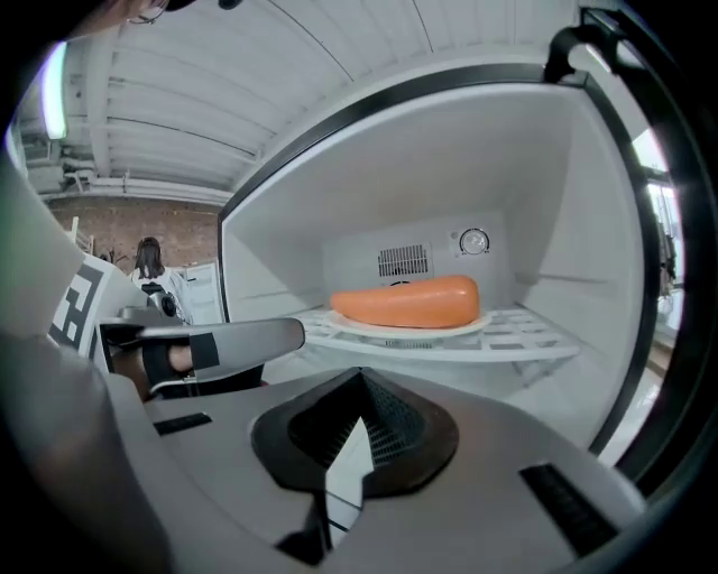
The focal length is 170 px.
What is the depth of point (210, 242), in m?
2.021
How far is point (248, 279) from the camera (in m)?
0.225
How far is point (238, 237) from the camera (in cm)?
20.9
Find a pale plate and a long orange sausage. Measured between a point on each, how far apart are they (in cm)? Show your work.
Pale plate: at (413, 332), depth ≈ 14.8 cm
Long orange sausage: at (405, 302), depth ≈ 15.4 cm
Difference across the image ≈ 2.8 cm
Depth difference = 15.4 - 14.8 = 0.6 cm
Distance = sqrt(difference across the image^2 + depth difference^2) = sqrt(2.8^2 + 0.6^2) = 2.9 cm
